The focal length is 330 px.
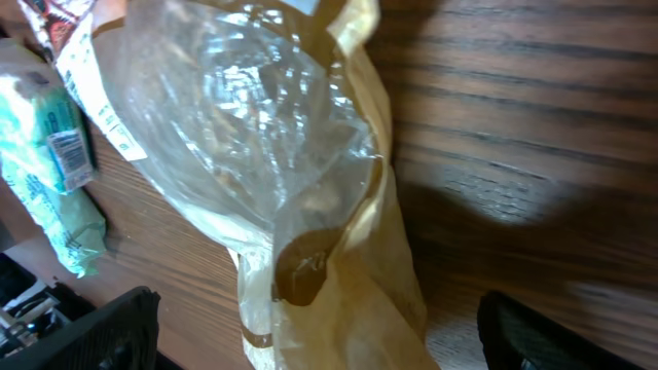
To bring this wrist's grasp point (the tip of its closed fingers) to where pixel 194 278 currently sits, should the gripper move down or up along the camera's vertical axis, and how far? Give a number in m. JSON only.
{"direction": "down", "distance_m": 0.029}

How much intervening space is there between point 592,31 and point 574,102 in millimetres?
14

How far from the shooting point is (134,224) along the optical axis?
0.233 metres

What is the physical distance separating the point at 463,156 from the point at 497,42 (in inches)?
1.12

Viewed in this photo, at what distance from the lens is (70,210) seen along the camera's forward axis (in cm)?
23.7

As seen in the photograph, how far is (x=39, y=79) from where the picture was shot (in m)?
0.164

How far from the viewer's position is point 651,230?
0.074m

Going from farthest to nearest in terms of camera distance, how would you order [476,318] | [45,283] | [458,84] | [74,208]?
[45,283] > [74,208] > [476,318] > [458,84]

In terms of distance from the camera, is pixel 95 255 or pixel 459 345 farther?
pixel 95 255

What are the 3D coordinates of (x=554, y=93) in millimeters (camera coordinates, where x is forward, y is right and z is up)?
(71, 49, 19)

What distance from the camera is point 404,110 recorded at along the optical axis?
90 millimetres

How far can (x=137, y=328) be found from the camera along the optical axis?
0.085m

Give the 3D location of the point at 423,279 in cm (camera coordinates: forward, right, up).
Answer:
(11.7, 3.4, -3.4)

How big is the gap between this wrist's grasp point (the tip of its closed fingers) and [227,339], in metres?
0.189

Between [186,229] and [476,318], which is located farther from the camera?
[186,229]

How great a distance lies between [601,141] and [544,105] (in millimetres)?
14

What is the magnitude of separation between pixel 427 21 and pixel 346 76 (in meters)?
0.022

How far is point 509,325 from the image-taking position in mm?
80

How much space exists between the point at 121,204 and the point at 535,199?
0.788ft

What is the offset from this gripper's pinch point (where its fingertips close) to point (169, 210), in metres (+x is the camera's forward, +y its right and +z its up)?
(0.099, -0.091, 0.019)

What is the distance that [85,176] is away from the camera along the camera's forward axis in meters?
0.208

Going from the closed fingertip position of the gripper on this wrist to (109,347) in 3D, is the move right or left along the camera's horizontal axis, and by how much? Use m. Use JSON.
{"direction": "left", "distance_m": 0.049}

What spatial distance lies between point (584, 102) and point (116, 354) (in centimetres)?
11.9

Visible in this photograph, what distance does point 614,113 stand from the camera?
67 mm

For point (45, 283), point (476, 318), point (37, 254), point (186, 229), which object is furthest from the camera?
point (45, 283)

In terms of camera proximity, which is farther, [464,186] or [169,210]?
[169,210]

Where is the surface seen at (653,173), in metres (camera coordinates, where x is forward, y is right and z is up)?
(0.069, 0.068, 0.002)
